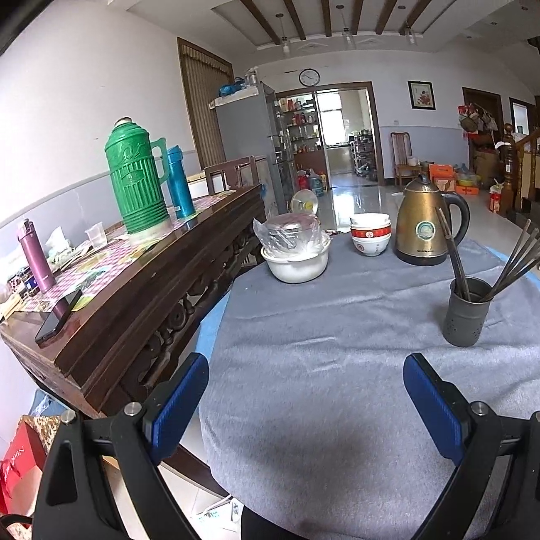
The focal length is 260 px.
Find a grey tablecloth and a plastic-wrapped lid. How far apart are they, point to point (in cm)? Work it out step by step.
Grey tablecloth: pixel (325, 324), depth ≈ 50.7 cm
Plastic-wrapped lid: pixel (296, 254), depth ≈ 60.2 cm
Offset in the image plane ≈ 16.4 cm
Depth offset = 60.2 - 50.7 = 9.5 cm
Straight-line distance = sqrt(offset in the image plane^2 + depth offset^2) = sqrt(16.4^2 + 9.5^2) = 19.0 cm
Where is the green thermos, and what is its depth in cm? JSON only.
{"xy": [136, 178], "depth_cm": 48.1}
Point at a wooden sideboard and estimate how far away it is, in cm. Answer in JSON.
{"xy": [138, 291], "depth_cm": 38.4}
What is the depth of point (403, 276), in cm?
60.9
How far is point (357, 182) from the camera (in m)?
4.633
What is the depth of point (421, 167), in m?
3.856
